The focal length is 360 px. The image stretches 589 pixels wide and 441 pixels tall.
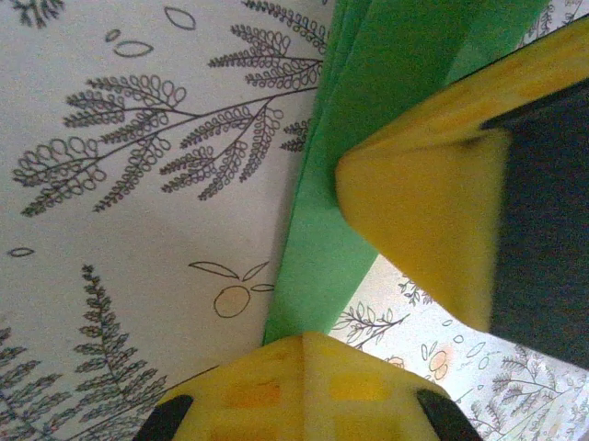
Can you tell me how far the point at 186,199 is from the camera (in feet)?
0.236

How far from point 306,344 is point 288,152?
0.147 feet

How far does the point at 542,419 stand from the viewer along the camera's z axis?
7.64 inches

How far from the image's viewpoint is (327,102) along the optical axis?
0.269ft

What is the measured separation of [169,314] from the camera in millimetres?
75

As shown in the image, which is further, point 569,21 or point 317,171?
point 569,21

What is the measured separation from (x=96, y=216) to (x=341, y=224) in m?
0.054

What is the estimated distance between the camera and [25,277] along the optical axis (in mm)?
61

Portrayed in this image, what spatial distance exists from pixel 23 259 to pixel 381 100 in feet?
0.264

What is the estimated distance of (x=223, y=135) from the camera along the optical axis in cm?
7.3

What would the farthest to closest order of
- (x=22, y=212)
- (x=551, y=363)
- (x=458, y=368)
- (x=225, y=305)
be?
(x=551, y=363), (x=458, y=368), (x=225, y=305), (x=22, y=212)

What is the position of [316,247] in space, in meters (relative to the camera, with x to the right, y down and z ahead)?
(0.005, 0.007, 0.089)

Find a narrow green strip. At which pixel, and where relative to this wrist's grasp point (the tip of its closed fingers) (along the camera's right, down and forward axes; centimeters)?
[386, 83], offset (2.0, -6.8, -0.7)

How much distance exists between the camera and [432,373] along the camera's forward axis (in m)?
0.130

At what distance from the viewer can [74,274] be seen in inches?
2.55

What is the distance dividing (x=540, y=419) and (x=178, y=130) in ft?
0.769

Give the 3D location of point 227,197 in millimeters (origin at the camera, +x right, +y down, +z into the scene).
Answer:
(-15, -5, 76)

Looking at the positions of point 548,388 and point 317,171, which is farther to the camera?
point 548,388
